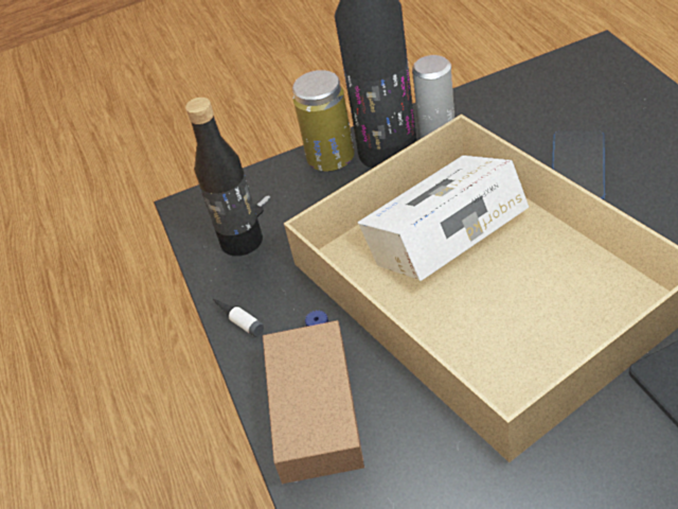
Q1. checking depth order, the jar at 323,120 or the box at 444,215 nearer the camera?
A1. That's the box.

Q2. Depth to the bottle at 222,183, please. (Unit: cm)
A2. Approximately 111.7 centimeters.

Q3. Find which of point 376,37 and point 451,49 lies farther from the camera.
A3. I'd go with point 451,49.

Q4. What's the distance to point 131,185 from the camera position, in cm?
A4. 262.8 centimeters from the camera.

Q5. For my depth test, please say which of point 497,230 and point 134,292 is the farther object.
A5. Point 134,292 is farther.

